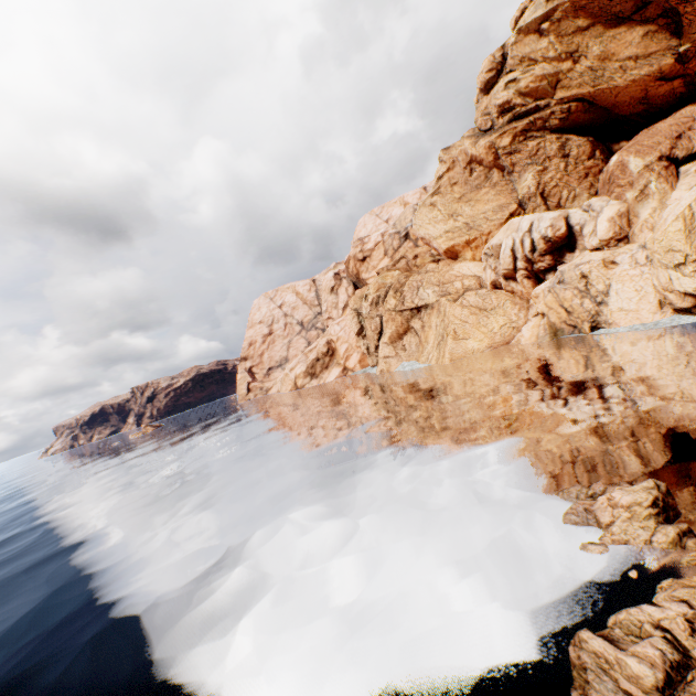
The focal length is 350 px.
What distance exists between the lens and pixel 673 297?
25006mm

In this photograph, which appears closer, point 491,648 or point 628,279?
point 491,648

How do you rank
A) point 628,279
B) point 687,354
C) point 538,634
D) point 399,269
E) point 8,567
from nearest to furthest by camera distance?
point 538,634 < point 687,354 < point 8,567 < point 628,279 < point 399,269

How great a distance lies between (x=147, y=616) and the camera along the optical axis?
11561 mm

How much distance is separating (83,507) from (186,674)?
96.2 feet

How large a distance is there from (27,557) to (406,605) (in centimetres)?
2618

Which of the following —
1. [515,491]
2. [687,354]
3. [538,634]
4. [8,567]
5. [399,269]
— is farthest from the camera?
[399,269]

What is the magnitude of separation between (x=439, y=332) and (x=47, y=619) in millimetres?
42261

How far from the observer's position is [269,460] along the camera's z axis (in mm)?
25348

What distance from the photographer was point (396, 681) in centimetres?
678

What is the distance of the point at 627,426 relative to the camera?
43.8 ft

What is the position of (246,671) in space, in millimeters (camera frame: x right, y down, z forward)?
(-2318, 7394, 8113)

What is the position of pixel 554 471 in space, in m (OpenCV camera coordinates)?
(7.00, 4.18, 12.00)

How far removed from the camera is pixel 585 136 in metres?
38.4

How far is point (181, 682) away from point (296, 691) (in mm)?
3271

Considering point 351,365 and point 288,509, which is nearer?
point 288,509

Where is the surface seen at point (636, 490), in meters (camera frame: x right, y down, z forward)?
(7.00, 3.44, 8.56)

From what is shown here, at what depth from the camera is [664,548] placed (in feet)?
25.2

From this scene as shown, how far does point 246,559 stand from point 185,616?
248 centimetres

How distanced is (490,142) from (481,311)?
66.7 feet

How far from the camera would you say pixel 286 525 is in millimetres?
14597

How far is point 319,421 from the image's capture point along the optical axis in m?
33.0

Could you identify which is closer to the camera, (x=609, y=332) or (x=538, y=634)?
(x=538, y=634)
